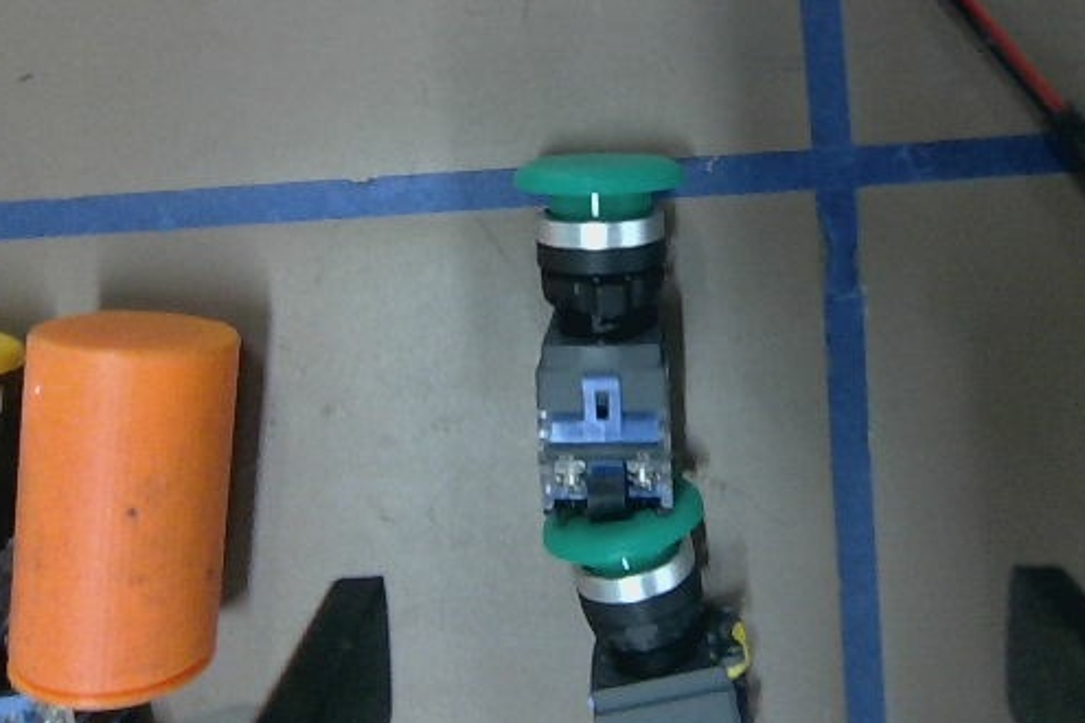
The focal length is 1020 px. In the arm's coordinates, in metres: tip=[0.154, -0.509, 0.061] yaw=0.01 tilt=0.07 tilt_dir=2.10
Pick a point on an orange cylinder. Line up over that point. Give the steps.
Orange cylinder: pixel (130, 391)
Spot straight below the gripper: (679, 468)
Gap right in the picture ≈ -0.119 m
Gap up in the picture ≈ 0.022 m
Picture right, in the arm's axes = (cos(yaw), sin(yaw)) = (cos(0.01), sin(0.01)) = (1.000, 0.010)
Picture up, in the arm's axes = (-sin(yaw), cos(yaw)) = (-0.010, 1.000)
Move = gap right × picture right + gap up × picture up = -0.119 × (1.000, 0.010) + 0.022 × (-0.010, 1.000) = (-0.119, 0.021) m
Target = tip + move = (0.154, -0.509) + (-0.119, 0.021) = (0.035, -0.488) m
Length of the move = √((-0.119)² + 0.021²) = 0.121 m
Lined up before the move (within 0.02 m)? 0.121 ≥ 0.02, so no
